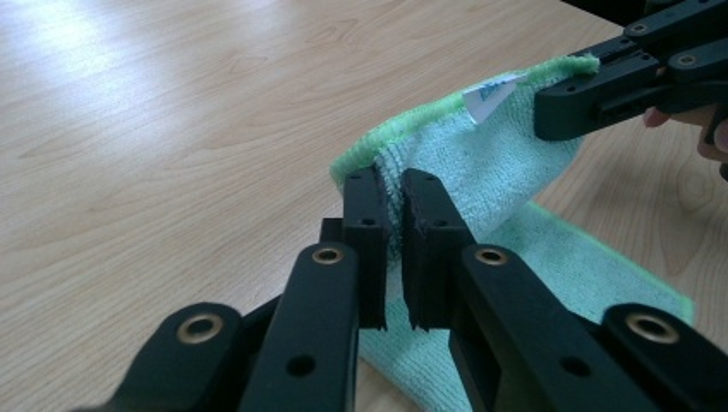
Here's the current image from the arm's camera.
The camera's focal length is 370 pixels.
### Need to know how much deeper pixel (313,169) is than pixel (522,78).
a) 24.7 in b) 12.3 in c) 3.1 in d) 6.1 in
c) 3.1 in

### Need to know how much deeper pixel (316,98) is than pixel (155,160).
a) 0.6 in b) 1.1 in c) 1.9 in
c) 1.9 in

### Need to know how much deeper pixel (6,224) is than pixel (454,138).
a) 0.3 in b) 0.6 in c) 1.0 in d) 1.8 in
d) 1.8 in

